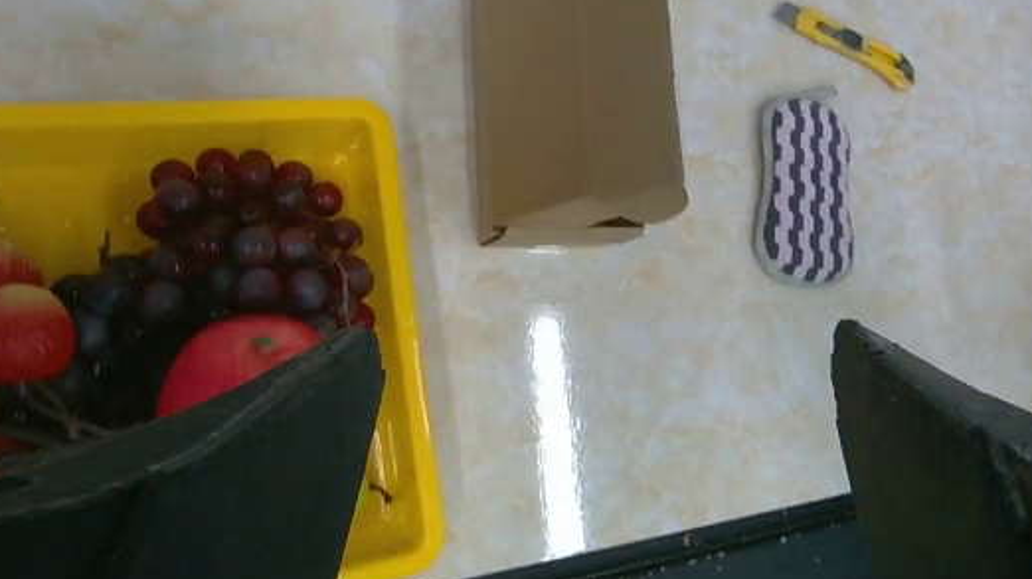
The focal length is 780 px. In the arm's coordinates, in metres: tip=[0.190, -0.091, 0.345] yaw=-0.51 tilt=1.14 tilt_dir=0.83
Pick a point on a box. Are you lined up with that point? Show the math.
Box: pixel (580, 159)
Going straight down, the gripper lands at: (352, 391)
Offset right in the image ≈ 0.084 m
Offset up in the image ≈ 0.111 m
Image right, in the arm's axes = (cos(yaw), sin(yaw)) = (cos(-0.51), sin(-0.51)) = (0.873, -0.488)
Image up, in the arm's axes = (-sin(yaw), cos(yaw)) = (0.488, 0.873)
Move = offset right × image right + offset up × image up = 0.084 × (0.873, -0.488) + 0.111 × (0.488, 0.873) = (0.128, 0.056) m
New position = tip + move = (0.190, -0.091) + (0.128, 0.056) = (0.318, -0.035) m
Distance to move = √(0.128² + 0.056²) = 0.140 m
Lined up (within 0.02 m)? 0.140 ≥ 0.02, so no
